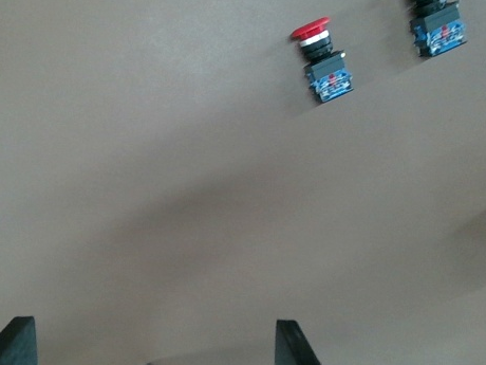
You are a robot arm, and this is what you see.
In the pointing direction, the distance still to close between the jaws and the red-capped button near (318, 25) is 25.2 centimetres.
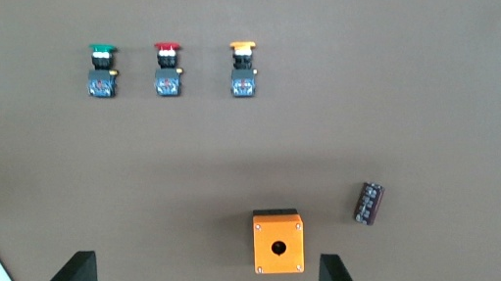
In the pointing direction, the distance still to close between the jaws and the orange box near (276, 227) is 37.8 centimetres.
